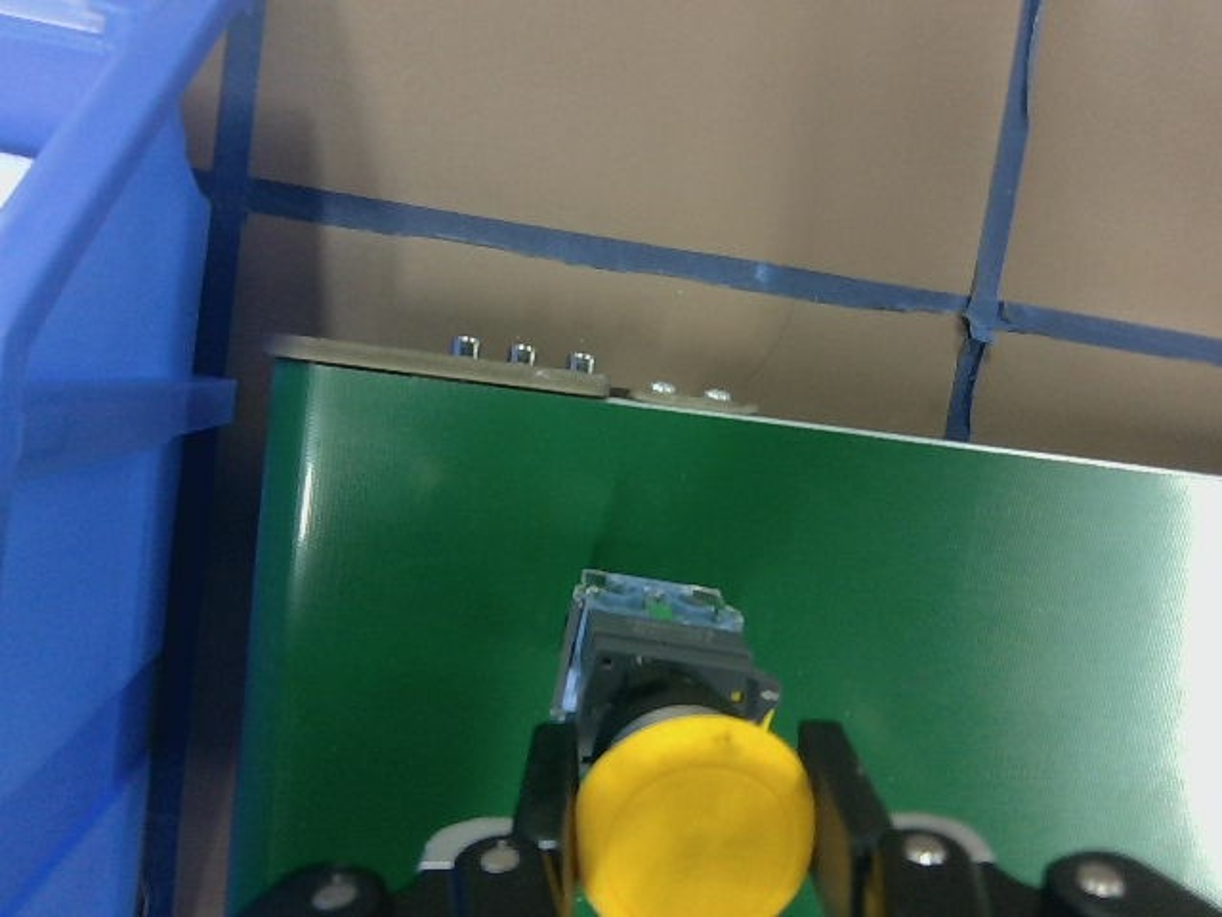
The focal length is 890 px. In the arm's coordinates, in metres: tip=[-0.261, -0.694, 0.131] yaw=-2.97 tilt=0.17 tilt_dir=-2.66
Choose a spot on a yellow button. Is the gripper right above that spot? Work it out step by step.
Yellow button: pixel (694, 820)
Spot straight below the gripper: (685, 779)
Offset right in the picture ≈ -0.006 m
Offset up in the picture ≈ 0.008 m (measured in the arm's xy plane; from this camera angle, the point appears below the landing spot)
Picture right, in the arm's axes = (cos(yaw), sin(yaw)) = (cos(-2.97), sin(-2.97)) = (-0.985, -0.171)
Picture up, in the arm's axes = (-sin(yaw), cos(yaw)) = (0.171, -0.985)
Move = offset right * picture right + offset up * picture up = -0.006 * (-0.985, -0.171) + 0.008 * (0.171, -0.985) = (0.007, -0.007) m
Goal = tip + move = (-0.261, -0.694) + (0.007, -0.007) = (-0.254, -0.701) m
Length of the move = sqrt(0.007^2 + (-0.007)^2) = 0.010 m
Lined up (within 0.02 m)? 0.010 < 0.02, so yes
